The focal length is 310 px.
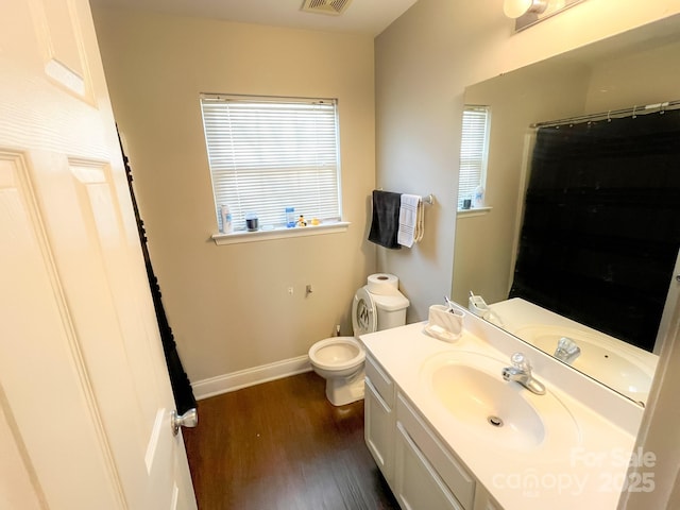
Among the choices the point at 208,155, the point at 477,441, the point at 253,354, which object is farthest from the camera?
the point at 253,354

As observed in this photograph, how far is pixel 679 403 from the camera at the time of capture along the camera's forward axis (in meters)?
0.35

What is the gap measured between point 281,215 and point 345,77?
1.05 m

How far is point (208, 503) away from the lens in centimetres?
156

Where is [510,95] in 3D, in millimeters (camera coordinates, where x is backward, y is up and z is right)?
(-1261, 656, 699)

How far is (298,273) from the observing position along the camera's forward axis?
233 centimetres

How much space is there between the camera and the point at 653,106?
86 cm

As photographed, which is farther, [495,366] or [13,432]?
[495,366]

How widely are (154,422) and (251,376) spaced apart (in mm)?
1762

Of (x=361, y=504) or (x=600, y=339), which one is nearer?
(x=600, y=339)

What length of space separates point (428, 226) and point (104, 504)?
5.65 ft

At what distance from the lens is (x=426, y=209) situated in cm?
183

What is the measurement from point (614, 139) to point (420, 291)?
1.25m

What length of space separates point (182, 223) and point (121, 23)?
1085 mm

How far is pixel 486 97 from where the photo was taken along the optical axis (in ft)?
4.48

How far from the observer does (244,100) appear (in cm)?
196

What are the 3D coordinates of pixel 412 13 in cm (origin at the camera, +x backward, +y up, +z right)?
(-171, 134, 40)

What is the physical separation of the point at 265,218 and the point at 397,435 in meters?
1.58

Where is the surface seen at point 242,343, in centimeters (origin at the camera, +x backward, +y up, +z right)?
(-231, -67, -73)

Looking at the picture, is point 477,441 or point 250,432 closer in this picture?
point 477,441

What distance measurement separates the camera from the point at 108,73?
1649mm

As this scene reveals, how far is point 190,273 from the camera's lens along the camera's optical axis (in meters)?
2.05

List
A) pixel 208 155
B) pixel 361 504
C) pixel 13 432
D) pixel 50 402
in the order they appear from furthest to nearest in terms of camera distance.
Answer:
pixel 208 155 > pixel 361 504 > pixel 50 402 > pixel 13 432
